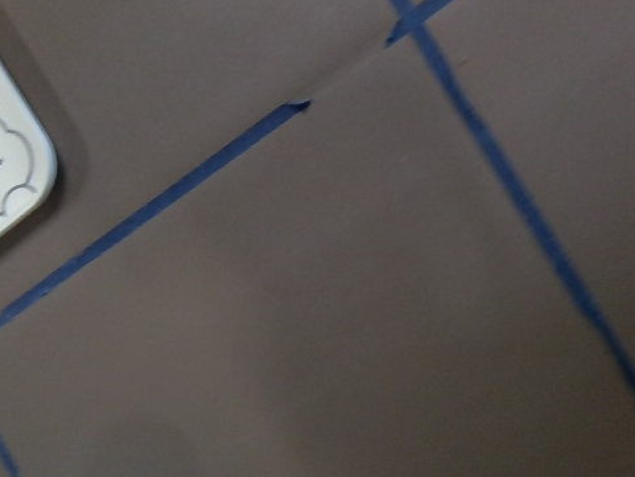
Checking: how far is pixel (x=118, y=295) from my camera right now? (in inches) 16.1
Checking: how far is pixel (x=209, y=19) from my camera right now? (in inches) 15.1
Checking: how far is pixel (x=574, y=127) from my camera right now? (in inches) 13.7
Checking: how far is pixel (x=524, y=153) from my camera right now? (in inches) 13.9
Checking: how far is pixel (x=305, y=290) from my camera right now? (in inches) 15.1
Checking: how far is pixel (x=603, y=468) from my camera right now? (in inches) 13.9
